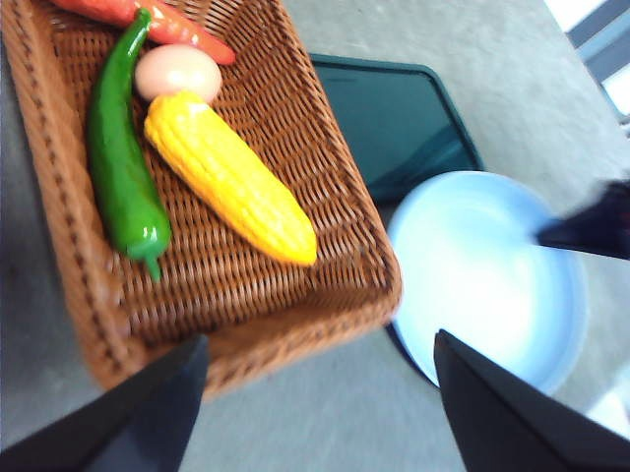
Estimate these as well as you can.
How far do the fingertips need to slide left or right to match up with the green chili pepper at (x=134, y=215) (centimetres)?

left by 10.5

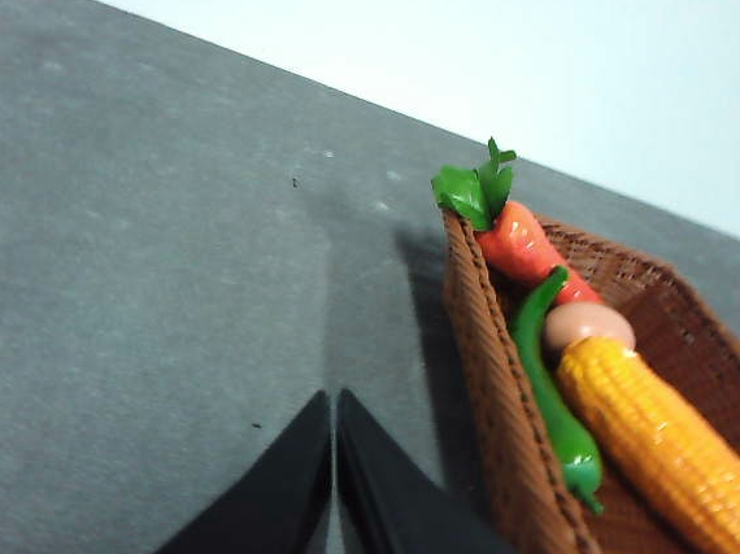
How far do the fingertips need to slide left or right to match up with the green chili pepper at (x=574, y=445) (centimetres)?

right by 10.6

